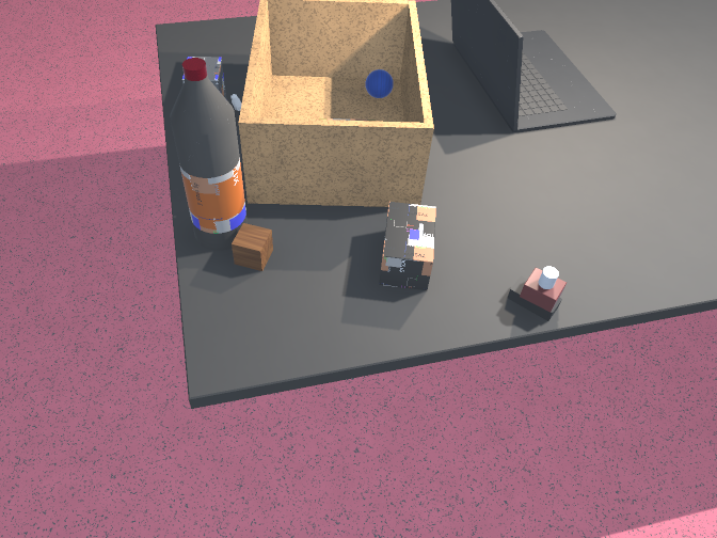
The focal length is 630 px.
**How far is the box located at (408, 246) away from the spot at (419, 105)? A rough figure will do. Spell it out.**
Twenty-five centimetres.

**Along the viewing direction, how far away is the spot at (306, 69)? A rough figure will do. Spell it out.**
One hundred thirty-three centimetres.

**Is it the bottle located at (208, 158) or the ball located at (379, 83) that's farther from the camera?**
The ball.

